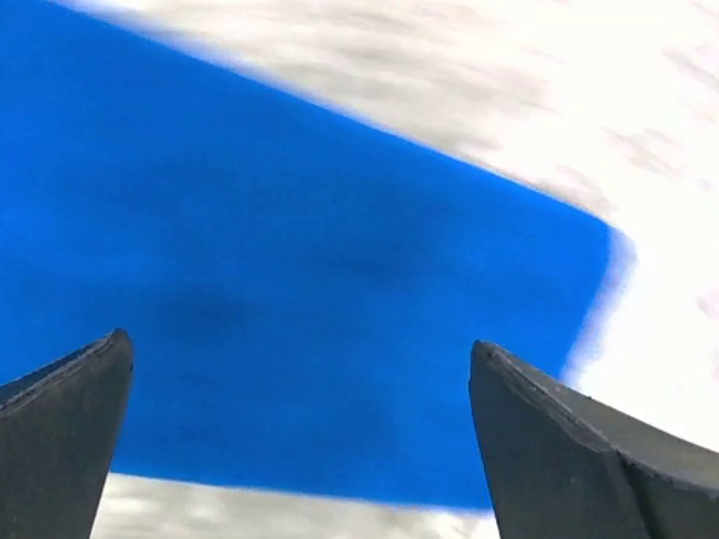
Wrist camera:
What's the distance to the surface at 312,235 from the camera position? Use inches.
I'd estimate 9.7 inches.

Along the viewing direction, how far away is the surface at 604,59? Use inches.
It's about 11.7 inches away.

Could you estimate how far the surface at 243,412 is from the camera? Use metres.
That's 0.253 metres.

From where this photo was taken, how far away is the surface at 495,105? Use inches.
10.9 inches or so.

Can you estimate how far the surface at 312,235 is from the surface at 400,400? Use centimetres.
Around 9.1 centimetres.

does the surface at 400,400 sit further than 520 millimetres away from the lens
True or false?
False.

